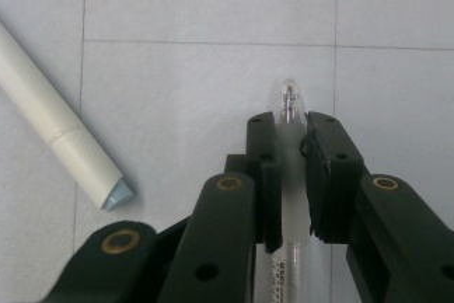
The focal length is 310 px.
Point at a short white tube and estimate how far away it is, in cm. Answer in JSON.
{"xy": [59, 128], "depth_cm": 10.2}
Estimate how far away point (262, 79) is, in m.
0.11
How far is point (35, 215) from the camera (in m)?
0.11
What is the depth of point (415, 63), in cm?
11.0
